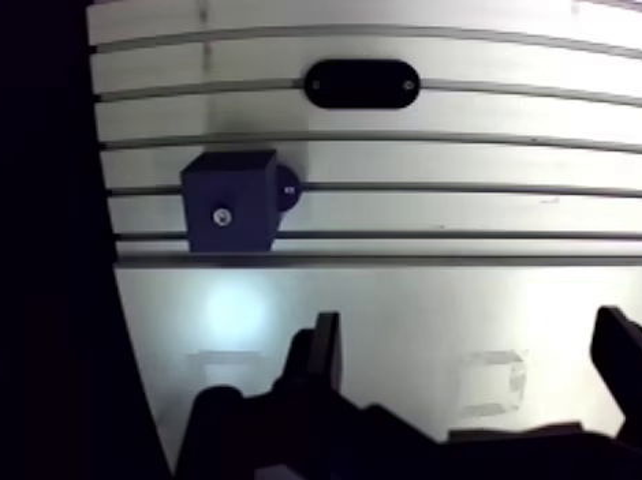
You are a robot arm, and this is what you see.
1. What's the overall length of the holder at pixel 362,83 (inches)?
around 4 in
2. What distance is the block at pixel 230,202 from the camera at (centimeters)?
That's 43 cm.
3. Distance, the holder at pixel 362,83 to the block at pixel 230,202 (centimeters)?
16 cm or so.
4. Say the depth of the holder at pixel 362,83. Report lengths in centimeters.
I'd estimate 45 cm.
